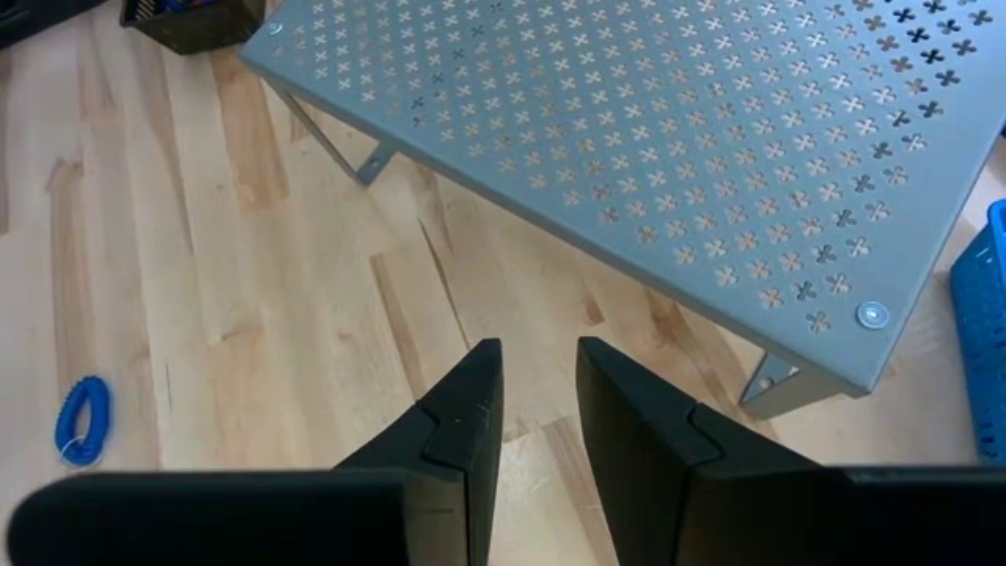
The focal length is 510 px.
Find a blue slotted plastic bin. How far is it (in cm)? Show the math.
Location: (980, 266)
Edges: (978, 235), (978, 450)
Span in pixels = 450 - 235 = 215 px
True span ≈ 11.7 cm
Depth = focal length * true span / span in pixels = 510 * 11.7 / 215 = 27.8 cm
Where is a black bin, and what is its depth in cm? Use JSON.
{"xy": [200, 25], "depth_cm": 45.1}
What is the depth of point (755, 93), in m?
0.207
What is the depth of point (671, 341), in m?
0.316
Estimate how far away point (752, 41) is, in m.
0.214
